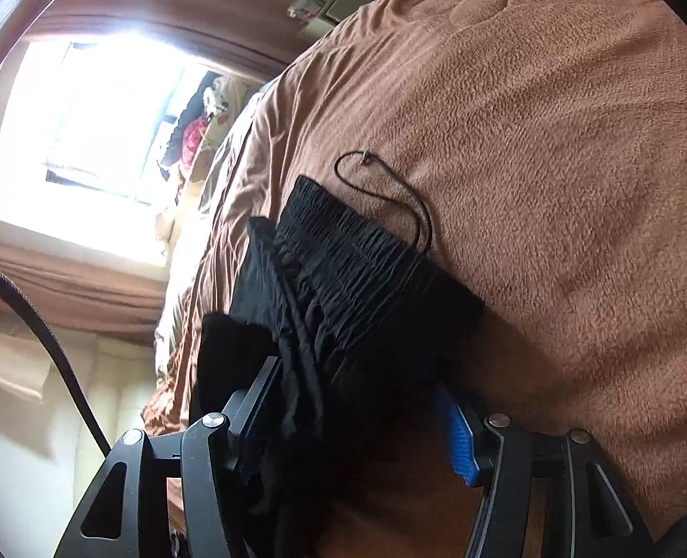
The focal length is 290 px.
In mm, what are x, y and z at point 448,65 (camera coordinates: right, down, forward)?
(62, -131, 140)

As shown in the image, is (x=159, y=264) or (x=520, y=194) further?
(x=159, y=264)

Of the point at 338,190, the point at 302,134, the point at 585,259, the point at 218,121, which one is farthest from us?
the point at 218,121

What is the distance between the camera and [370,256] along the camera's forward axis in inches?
4.71

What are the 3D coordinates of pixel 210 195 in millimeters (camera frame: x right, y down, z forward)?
(-580, -364, 1180)

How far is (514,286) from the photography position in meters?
0.089

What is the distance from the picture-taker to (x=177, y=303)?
102.4 centimetres

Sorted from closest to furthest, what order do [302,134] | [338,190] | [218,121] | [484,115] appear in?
[484,115] → [338,190] → [302,134] → [218,121]

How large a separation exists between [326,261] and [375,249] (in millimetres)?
31

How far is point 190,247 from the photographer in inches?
45.41

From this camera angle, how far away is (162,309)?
4.988 feet

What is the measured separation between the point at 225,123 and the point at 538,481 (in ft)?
5.379

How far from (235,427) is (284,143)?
0.380 m

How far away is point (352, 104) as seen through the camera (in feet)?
0.774

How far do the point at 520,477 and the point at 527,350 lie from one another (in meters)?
0.044

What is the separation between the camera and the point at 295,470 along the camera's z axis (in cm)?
11.0

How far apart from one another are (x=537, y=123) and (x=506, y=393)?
10.4 centimetres

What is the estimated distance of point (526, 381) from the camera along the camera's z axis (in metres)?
0.077

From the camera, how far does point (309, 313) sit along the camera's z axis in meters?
0.132

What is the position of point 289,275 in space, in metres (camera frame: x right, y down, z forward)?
(-0.029, -0.002, 0.160)

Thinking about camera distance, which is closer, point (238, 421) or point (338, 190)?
point (238, 421)

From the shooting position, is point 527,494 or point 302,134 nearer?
point 527,494

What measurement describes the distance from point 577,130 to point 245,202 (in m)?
0.454
